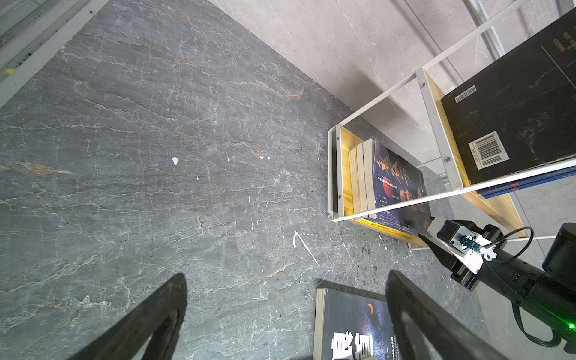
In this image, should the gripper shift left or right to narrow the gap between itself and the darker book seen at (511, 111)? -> Right.
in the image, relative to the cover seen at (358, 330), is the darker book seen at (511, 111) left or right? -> Right.
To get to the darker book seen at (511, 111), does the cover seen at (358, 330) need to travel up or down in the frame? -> Up.
